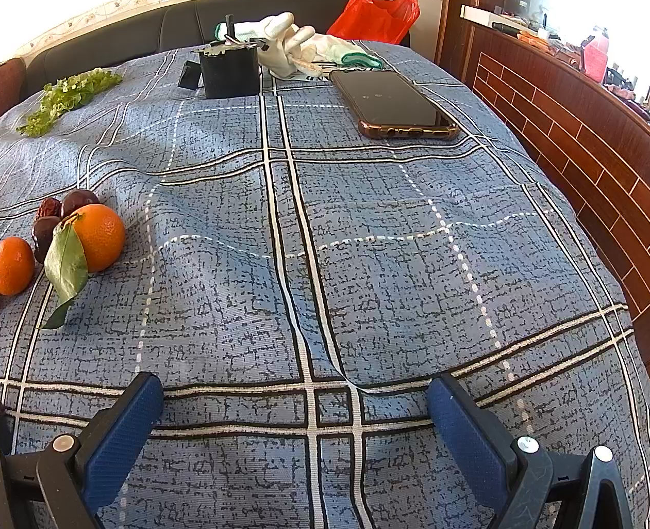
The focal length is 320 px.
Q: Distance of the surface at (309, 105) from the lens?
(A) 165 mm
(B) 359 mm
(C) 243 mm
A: C
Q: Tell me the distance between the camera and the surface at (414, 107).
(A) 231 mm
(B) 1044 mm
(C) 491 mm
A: A
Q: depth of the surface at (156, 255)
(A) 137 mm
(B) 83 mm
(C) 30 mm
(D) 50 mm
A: A
